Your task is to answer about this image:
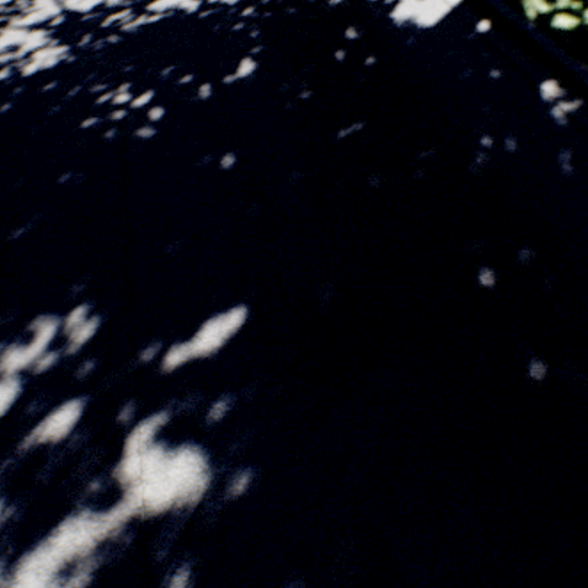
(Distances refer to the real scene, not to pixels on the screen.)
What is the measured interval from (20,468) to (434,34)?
18.2ft

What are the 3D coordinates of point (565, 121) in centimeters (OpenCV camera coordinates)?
(251, -159, 478)

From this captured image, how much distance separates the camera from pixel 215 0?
733 centimetres

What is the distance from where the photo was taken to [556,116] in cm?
484

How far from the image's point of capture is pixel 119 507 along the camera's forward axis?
3533mm

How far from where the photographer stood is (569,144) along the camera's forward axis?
4.59m

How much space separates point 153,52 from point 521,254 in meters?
5.03

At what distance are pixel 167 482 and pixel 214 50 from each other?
16.1 ft

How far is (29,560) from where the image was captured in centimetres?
347

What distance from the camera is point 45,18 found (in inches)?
303

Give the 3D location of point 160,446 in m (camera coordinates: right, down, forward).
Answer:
(-0.75, 0.85, 3.69)

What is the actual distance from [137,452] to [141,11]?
20.1ft

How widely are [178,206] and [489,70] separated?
3.42m

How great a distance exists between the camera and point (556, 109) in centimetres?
490

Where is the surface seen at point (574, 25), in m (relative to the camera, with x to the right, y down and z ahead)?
(3.07, -2.94, 5.50)

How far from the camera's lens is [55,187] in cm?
537

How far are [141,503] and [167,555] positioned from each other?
33cm

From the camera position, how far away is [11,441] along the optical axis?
12.8 ft
